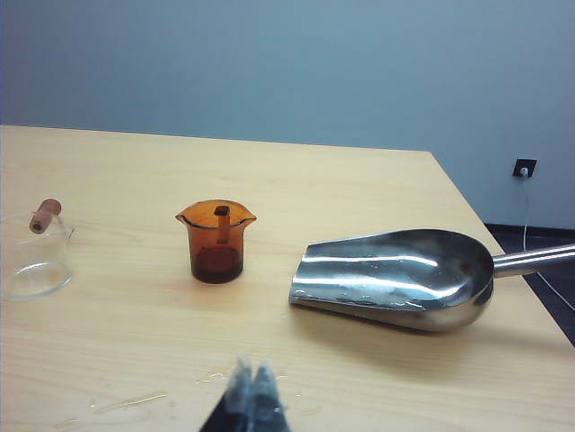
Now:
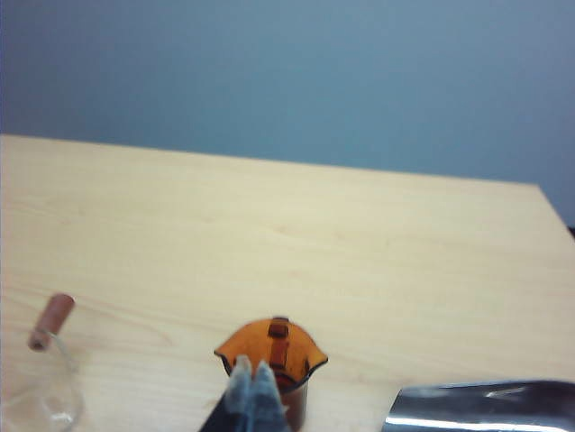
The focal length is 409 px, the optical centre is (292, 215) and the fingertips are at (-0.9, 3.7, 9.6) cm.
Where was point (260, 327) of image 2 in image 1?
[208, 207]
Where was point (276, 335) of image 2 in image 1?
[220, 212]
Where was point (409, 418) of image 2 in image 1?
[316, 257]
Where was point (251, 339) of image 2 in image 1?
[203, 215]
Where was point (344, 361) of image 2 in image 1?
[272, 244]
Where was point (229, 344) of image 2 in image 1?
[187, 212]
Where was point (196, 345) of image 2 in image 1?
[158, 241]
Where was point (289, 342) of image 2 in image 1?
[230, 215]
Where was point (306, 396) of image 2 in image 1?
[243, 244]
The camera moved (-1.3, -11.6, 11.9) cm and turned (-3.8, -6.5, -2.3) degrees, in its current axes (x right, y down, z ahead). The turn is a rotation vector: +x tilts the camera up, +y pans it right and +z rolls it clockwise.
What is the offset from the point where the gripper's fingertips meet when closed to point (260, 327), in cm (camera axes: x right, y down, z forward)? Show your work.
In image 1: (208, 207)
Lens distortion: small
With the camera's turn undone = (208, 207) rotated by (3.8, 6.5, 2.3) degrees = (256, 178)
Shift in y = 178 - 327 = -149 px
Pixels from centre = 178 - 215 = -37 px
Depth = (focal length * move down - pixels from centre * move ahead) / shift = (409 * (-11.6) - (-37) * 11.9) / (-149) = (-4744.4 - (-440.3)) / (-149) = -4304.1 / (-149) = 28.9 cm
Right of the camera = (x - centre x) * depth / focal length = (260 - 292) * 28.9 / 409 = -2.3 cm
Down from the camera = (y - centre y) * depth / focal length = (327 - 215) * 28.9 / 409 = 7.9 cm
From the fingertips = (right, down, depth) - fingertips = (-2.3, 7.9, 28.9) - (-0.9, 3.7, 9.6) = (-1.4, 4.2, 19.3) cm
Would closing now pinch that exact spot? no
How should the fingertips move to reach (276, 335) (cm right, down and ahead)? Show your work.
In image 1: (220, 212)
Lens distortion: small
With the camera's turn undone = (220, 212) rotated by (3.8, 6.5, 2.3) degrees = (268, 183)
Shift in y = 183 - 335 = -152 px
Pixels from centre = 183 - 215 = -32 px
Depth = (focal length * move down - pixels from centre * move ahead) / shift = (409 * (-11.6) - (-32) * 11.9) / (-152) = (-4744.4 - (-380.8)) / (-152) = -4363.6 / (-152) = 28.7 cm
Right of the camera = (x - centre x) * depth / focal length = (276 - 292) * 28.7 / 409 = -1.1 cm
Down from the camera = (y - centre y) * depth / focal length = (335 - 215) * 28.7 / 409 = 8.4 cm
From the fingertips = (right, down, depth) - fingertips = (-1.1, 8.4, 28.7) - (-0.9, 3.7, 9.6) = (-0.2, 4.7, 19.1) cm
Would closing now pinch that exact spot? no
